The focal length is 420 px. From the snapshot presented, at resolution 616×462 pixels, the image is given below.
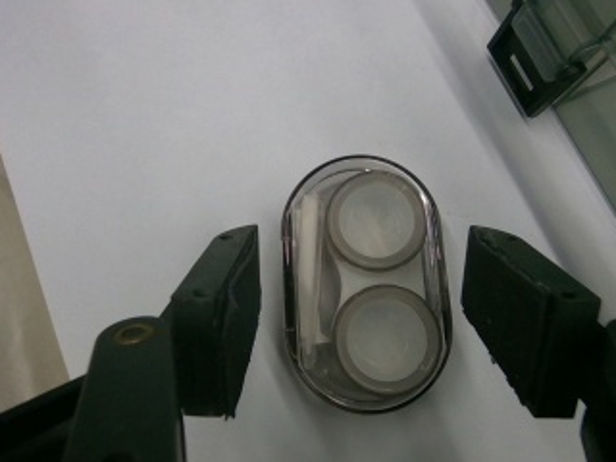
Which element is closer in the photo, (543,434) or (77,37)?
(543,434)

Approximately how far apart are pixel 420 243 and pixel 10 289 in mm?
141

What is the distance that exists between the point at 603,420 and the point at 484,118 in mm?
94

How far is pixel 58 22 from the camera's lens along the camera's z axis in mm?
146

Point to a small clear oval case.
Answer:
(364, 282)

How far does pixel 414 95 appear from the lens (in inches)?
5.15

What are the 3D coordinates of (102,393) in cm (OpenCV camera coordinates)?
(-2.6, 2.0, 5.3)

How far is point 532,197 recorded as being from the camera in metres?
0.122

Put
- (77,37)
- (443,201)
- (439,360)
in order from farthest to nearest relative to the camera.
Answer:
(77,37)
(443,201)
(439,360)

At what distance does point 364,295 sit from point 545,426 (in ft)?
0.203

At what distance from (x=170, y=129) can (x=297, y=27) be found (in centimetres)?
5.4

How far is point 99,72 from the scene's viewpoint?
14.1 centimetres

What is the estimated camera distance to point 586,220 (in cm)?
11.9

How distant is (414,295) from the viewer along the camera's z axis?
0.104m

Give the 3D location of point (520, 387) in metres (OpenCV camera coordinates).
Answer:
(0.039, 0.029, 0.074)

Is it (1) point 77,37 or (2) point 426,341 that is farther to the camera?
(1) point 77,37

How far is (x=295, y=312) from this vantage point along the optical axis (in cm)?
10.9

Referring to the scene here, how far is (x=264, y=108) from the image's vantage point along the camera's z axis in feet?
0.439
